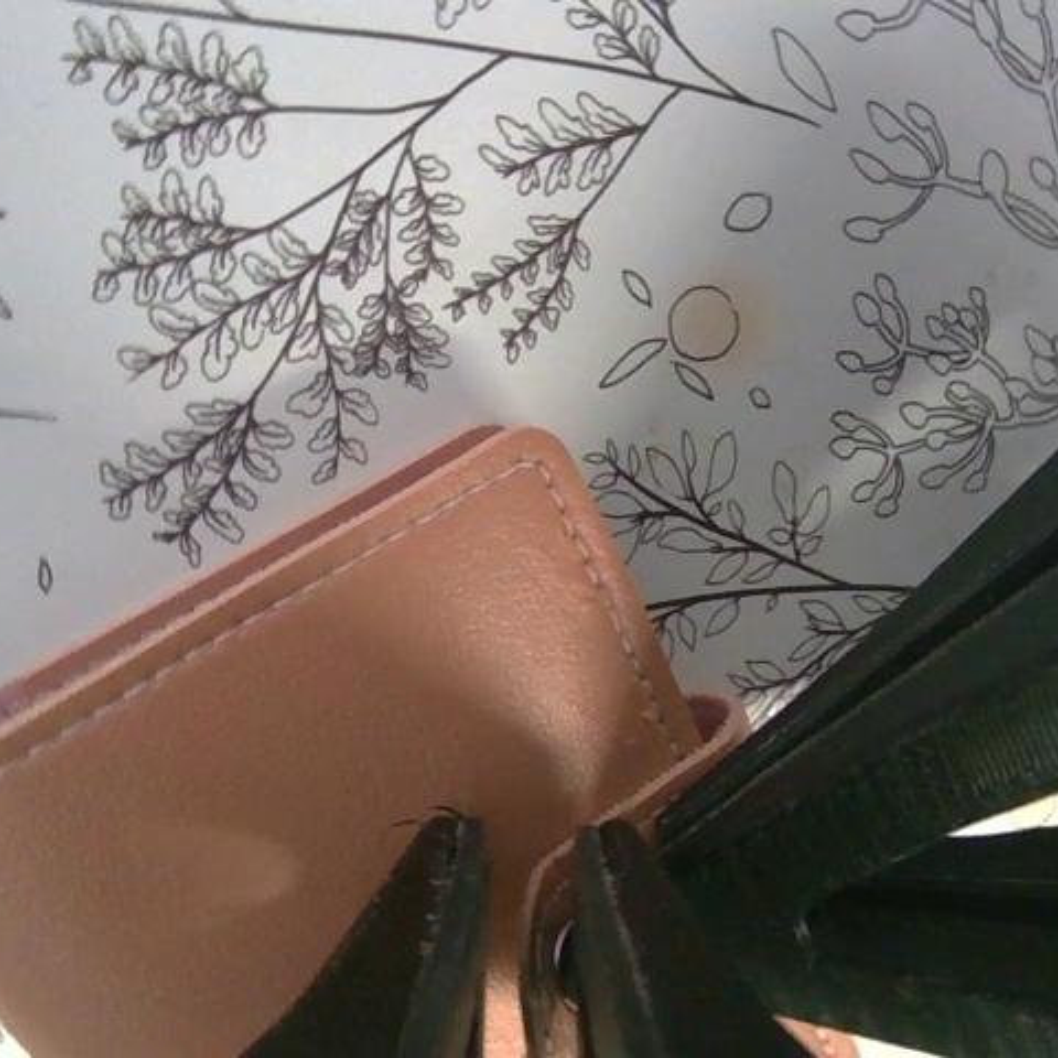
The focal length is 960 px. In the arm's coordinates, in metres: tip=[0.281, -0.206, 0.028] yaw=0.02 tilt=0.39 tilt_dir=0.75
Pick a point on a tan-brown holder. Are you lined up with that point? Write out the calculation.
Tan-brown holder: at (131, 836)
Going straight down, the gripper lands at: (521, 849)
Offset right in the picture ≈ -0.037 m
Offset up in the picture ≈ 0.009 m
Picture right, in the arm's axes = (cos(yaw), sin(yaw)) = (cos(0.02), sin(0.02)) = (1.000, 0.020)
Picture up, in the arm's axes = (-sin(yaw), cos(yaw)) = (-0.020, 1.000)
Move = offset right × picture right + offset up × picture up = -0.037 × (1.000, 0.020) + 0.009 × (-0.020, 1.000) = (-0.037, 0.008) m
New position = tip + move = (0.281, -0.206) + (-0.037, 0.008) = (0.244, -0.198) m
Distance to move = √((-0.037)² + 0.008²) = 0.038 m
Lined up (within 0.02 m)? 0.038 ≥ 0.02, so no
